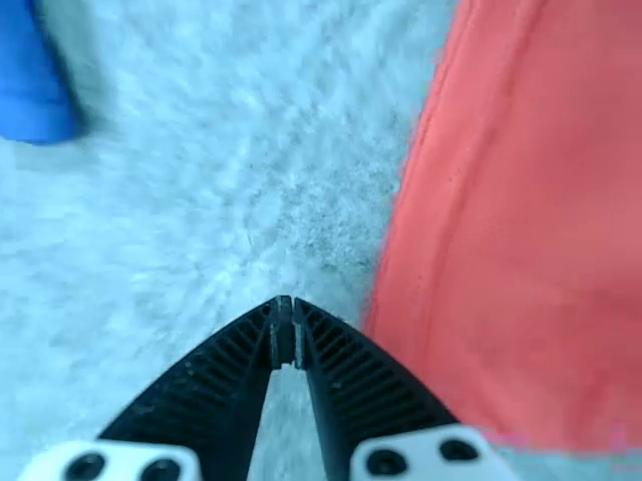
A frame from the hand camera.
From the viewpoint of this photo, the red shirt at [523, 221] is 13.8 centimetres away.
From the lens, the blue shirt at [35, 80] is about 11.0 centimetres away.
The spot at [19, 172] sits 13.3 centimetres from the camera.
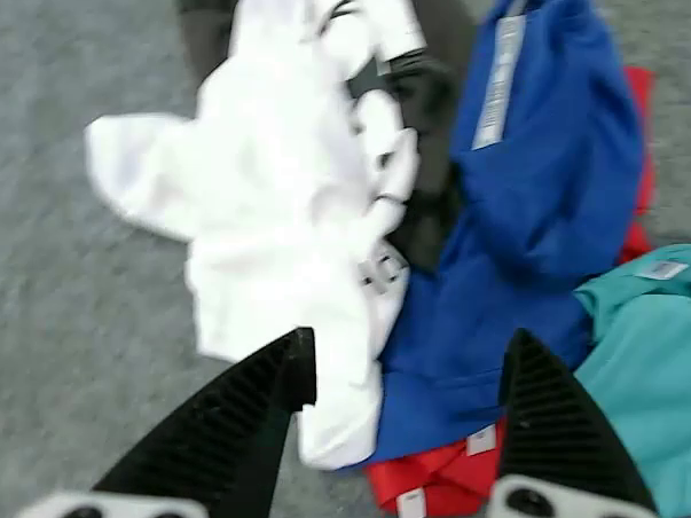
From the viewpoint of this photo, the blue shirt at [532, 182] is 24.2 centimetres away.
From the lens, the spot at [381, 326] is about 25.1 centimetres away.
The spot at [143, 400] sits 26.8 centimetres from the camera.
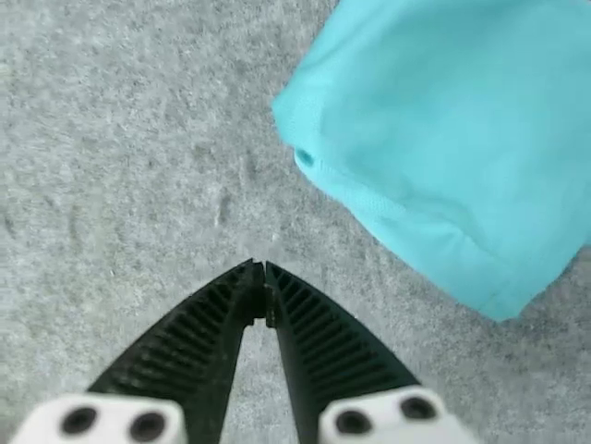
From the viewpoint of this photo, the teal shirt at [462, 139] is 19.8 centimetres away.
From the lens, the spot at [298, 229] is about 24.0 centimetres away.
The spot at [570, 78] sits 19.3 centimetres from the camera.
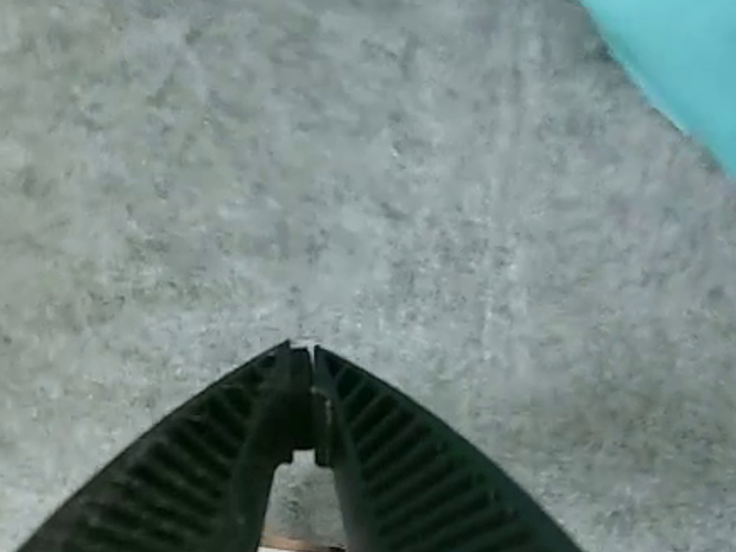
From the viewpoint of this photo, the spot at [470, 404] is 25.7 centimetres away.
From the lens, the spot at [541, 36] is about 21.7 centimetres away.
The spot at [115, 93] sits 22.3 centimetres from the camera.
